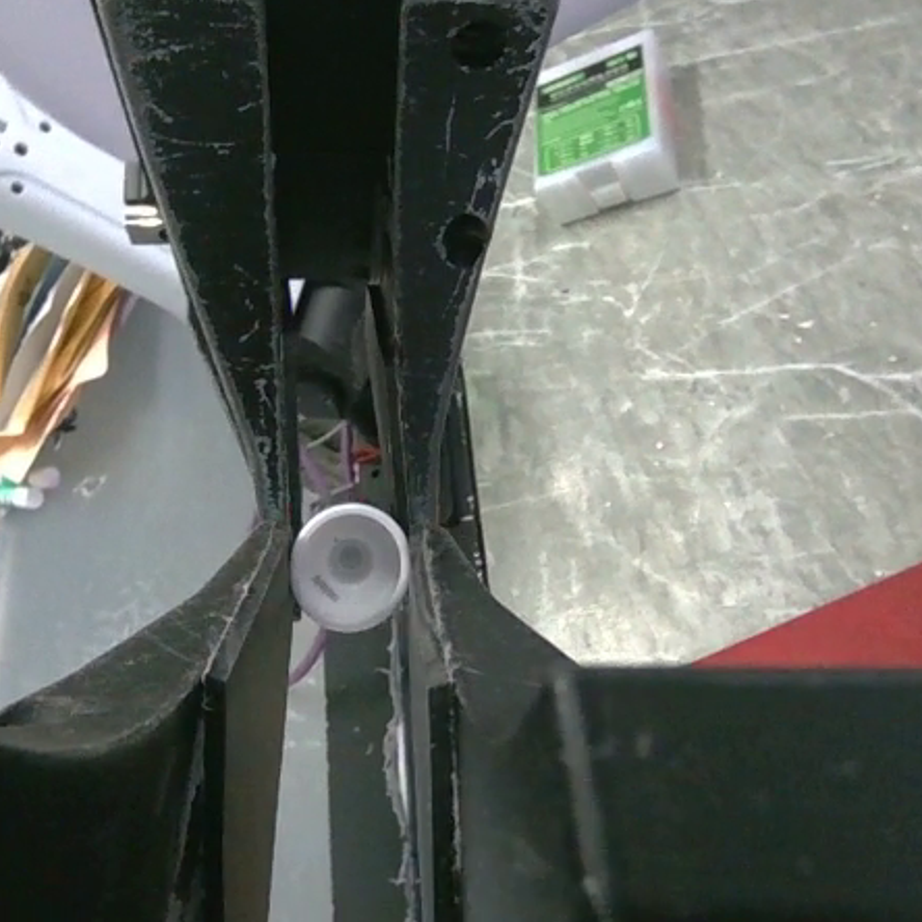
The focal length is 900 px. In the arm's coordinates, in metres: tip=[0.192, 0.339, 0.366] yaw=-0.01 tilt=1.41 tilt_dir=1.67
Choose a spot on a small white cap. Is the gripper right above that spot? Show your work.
Small white cap: pixel (347, 555)
Spot straight below the gripper: (809, 791)
Gap right in the image ≈ 0.001 m
Gap up in the image ≈ -0.004 m
Image right, in the arm's axes = (cos(yaw), sin(yaw)) = (cos(-0.01), sin(-0.01)) = (1.000, -0.010)
Image up, in the arm's axes = (-sin(yaw), cos(yaw)) = (0.010, 1.000)
Move = gap right × image right + gap up × image up = 0.001 × (1.000, -0.010) + (-0.004) × (0.010, 1.000) = (0.001, -0.004) m
Goal = tip + move = (0.192, 0.339) + (0.001, -0.004) = (0.193, 0.335) m
Length of the move = √(0.001² + (-0.004)²) = 0.004 m
Lined up (within 0.02 m)? 0.004 < 0.02, so yes
